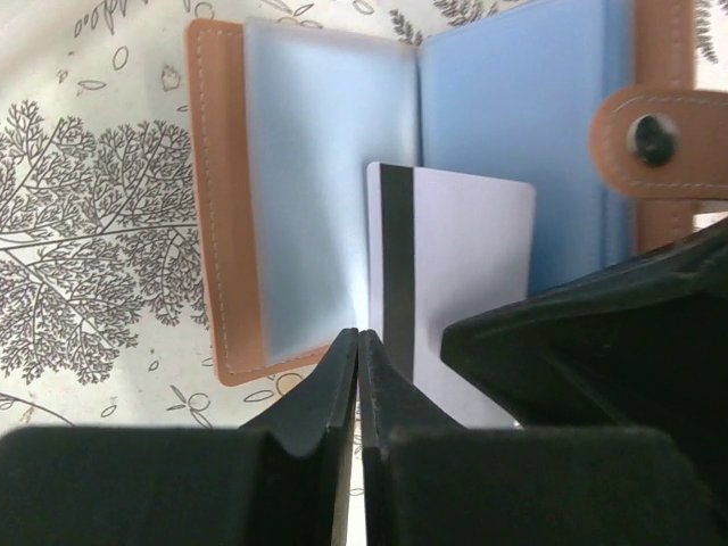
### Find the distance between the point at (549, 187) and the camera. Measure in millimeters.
131

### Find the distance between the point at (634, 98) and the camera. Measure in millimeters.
90

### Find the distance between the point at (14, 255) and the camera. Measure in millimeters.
155

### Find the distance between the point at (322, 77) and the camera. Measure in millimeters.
141

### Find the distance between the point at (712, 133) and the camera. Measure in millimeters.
93

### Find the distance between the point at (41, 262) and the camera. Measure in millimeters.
156

